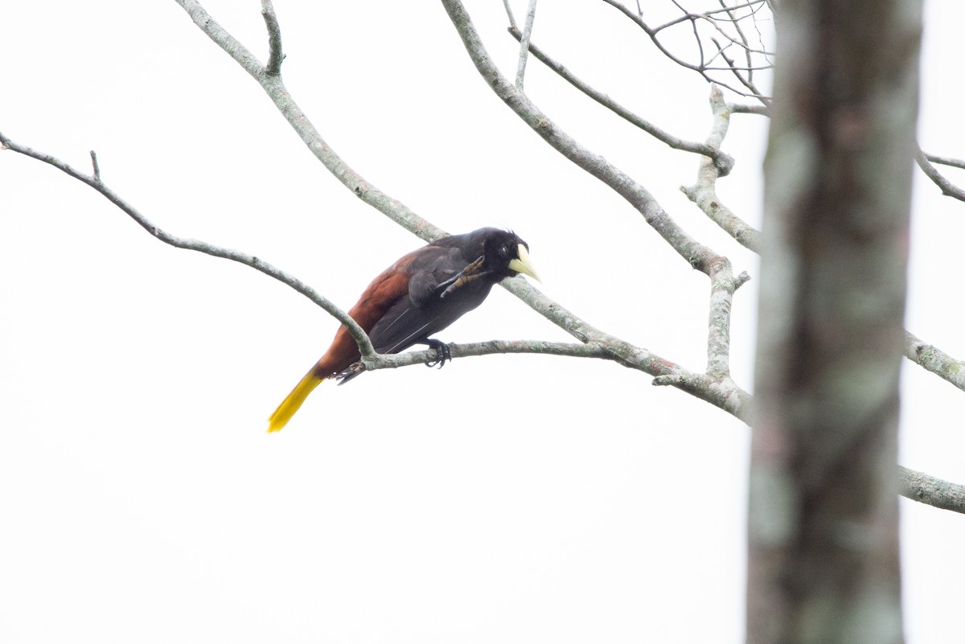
The bird at (x=416, y=305) appears at a camera distance of 160 cm.
The estimated depth of the point at (x=882, y=194) from the camera is 73 cm.
From the viewpoint of this photo, the point at (x=825, y=551) is 74 cm away.
Of the point at (x=847, y=277) and the point at (x=434, y=270), the shallower in depth is the point at (x=847, y=277).
The distance from the bird at (x=416, y=305) to the point at (x=434, y=270) is 5 cm.
The distance of the point at (x=882, y=194) from the point at (x=847, y=277) is about 5 cm.
